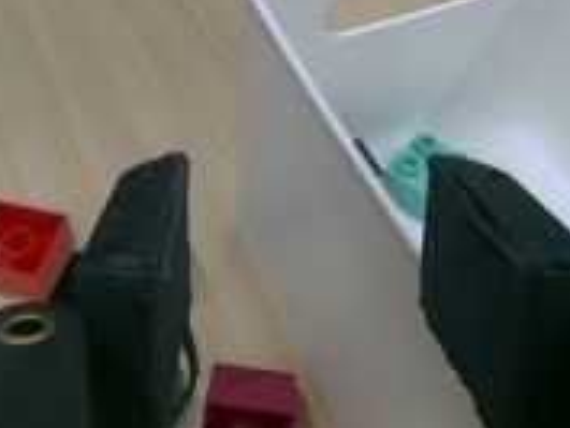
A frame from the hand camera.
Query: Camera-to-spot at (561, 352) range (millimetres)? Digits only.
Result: 74
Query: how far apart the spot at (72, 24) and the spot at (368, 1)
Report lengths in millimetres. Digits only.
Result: 172
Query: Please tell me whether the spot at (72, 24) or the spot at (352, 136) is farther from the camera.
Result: spot at (72, 24)
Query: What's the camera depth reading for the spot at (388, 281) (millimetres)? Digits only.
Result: 163
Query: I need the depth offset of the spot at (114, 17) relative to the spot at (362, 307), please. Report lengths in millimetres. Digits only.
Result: 197
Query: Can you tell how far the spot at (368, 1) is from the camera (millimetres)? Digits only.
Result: 411
